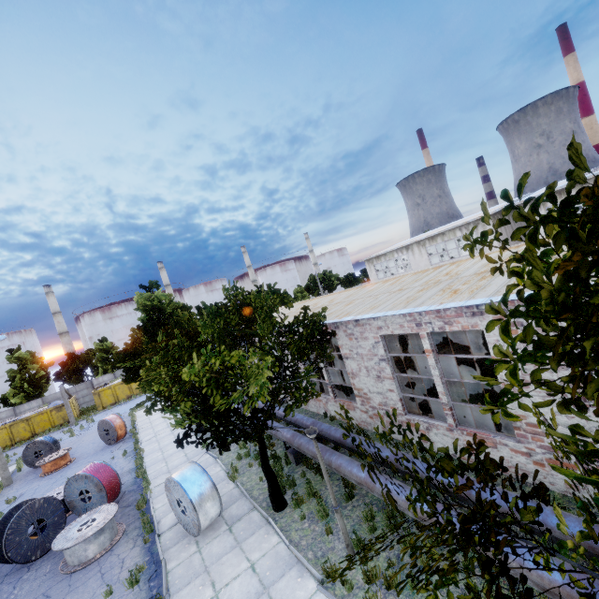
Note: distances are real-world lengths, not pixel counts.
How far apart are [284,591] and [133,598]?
4.61m

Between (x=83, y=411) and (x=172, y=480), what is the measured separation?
127 feet

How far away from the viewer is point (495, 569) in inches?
239

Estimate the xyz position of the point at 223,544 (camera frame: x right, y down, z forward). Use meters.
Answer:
(-2.35, 7.55, 9.23)

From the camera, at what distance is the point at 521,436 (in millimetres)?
7754

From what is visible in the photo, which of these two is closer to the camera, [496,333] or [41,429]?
[496,333]

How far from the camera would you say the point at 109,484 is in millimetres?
13289

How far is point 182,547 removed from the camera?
9672mm

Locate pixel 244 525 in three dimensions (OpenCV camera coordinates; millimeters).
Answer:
(-1780, 7346, 9734)

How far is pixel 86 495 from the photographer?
1312 centimetres

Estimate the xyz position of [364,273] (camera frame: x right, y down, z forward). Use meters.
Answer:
(17.24, -6.82, 79.38)

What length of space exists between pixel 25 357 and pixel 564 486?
58173 mm

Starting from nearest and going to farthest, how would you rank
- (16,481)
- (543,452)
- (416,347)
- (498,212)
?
(543,452)
(416,347)
(16,481)
(498,212)

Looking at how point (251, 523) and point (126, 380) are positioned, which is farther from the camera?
point (126, 380)

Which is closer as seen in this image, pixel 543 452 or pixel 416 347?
pixel 543 452

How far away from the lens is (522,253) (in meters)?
2.76

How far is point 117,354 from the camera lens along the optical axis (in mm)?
17859

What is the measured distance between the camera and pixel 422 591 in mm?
2809

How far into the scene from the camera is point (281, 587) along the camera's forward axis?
727cm

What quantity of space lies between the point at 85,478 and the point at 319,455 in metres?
12.0

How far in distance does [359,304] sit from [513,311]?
40.6 ft

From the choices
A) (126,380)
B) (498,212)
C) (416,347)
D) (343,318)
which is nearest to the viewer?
(343,318)

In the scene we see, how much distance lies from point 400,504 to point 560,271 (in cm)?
785
